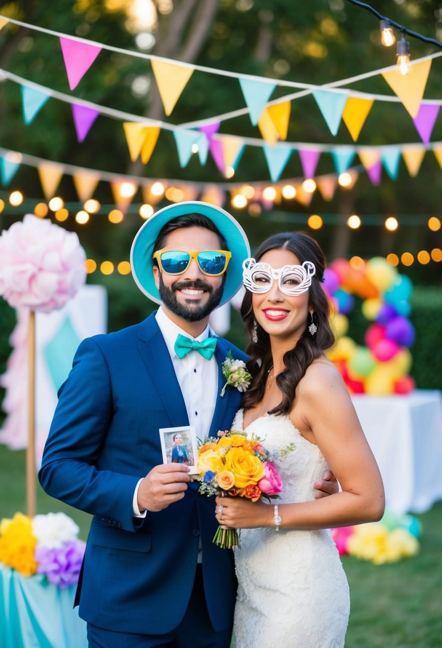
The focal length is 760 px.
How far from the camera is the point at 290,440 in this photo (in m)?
2.66

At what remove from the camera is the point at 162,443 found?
233cm

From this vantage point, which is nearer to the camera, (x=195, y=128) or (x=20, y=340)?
(x=195, y=128)

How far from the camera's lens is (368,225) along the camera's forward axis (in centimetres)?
2481

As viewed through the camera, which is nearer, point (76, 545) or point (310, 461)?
point (310, 461)

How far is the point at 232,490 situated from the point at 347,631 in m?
2.98

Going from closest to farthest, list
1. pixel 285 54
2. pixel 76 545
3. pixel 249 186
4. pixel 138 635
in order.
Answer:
pixel 138 635 → pixel 76 545 → pixel 249 186 → pixel 285 54

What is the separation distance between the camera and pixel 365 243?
25.1m

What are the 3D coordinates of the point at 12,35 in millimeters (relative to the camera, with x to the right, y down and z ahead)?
(-3027, -4176, 11053)

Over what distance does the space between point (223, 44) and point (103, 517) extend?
54.3ft

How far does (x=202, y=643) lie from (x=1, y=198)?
14523 mm

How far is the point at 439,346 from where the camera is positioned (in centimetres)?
982

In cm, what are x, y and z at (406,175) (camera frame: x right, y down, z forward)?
(510, -407, 2094)

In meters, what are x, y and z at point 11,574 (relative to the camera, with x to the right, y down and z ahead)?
(-1.05, 1.25, 3.79)

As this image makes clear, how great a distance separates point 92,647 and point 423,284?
22195 millimetres

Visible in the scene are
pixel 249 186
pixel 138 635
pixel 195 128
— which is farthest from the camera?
pixel 249 186

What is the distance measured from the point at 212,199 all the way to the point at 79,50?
5.86 m

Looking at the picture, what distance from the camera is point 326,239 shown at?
2440 cm

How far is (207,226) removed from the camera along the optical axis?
2.92 meters

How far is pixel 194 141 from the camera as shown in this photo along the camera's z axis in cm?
501

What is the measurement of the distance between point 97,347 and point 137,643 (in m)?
1.00

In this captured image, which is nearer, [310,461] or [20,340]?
[310,461]

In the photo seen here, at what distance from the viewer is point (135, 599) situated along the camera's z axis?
2551mm
